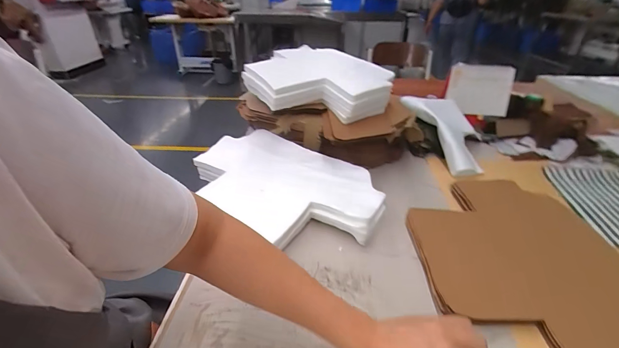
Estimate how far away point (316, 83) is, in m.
0.780
